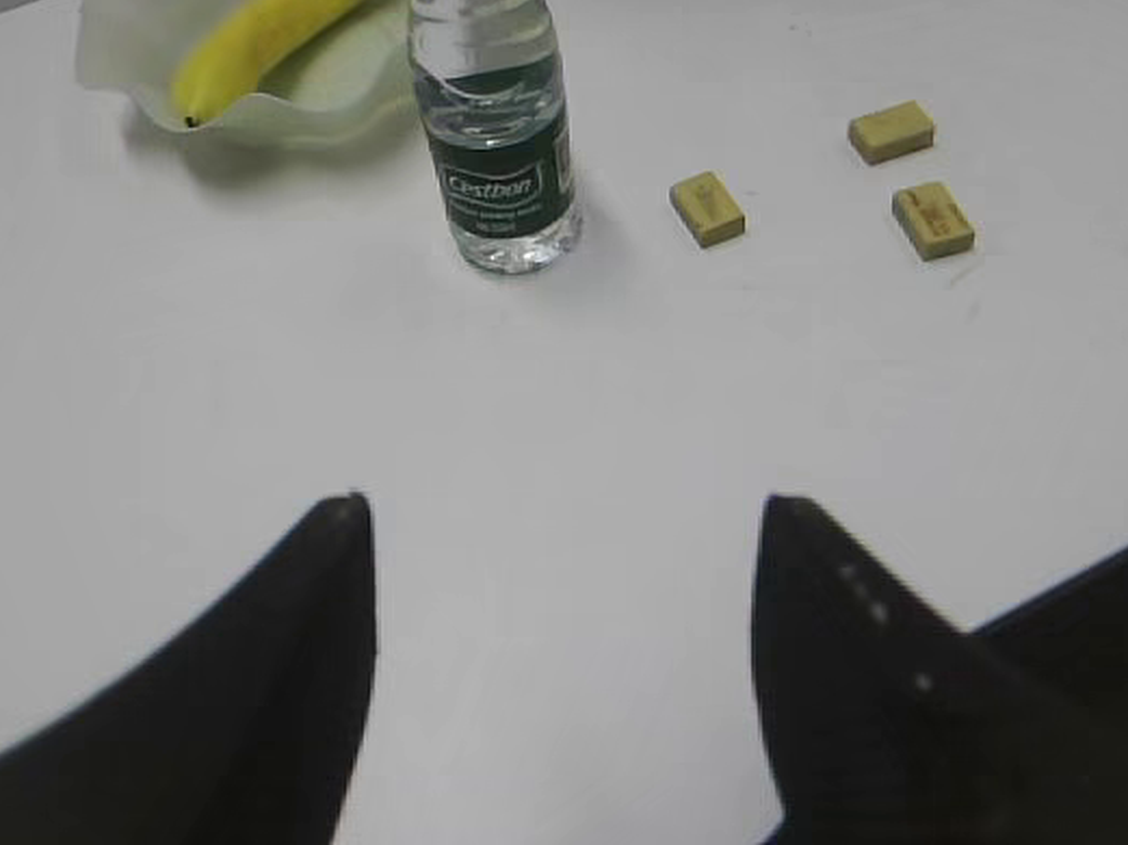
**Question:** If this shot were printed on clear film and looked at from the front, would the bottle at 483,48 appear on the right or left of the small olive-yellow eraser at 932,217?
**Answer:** left

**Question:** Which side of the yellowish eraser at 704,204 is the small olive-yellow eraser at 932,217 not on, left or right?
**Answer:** left

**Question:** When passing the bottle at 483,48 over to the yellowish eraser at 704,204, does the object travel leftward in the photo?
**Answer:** no

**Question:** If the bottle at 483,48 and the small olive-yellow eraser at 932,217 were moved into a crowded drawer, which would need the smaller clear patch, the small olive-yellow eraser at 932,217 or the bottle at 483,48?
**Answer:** the small olive-yellow eraser

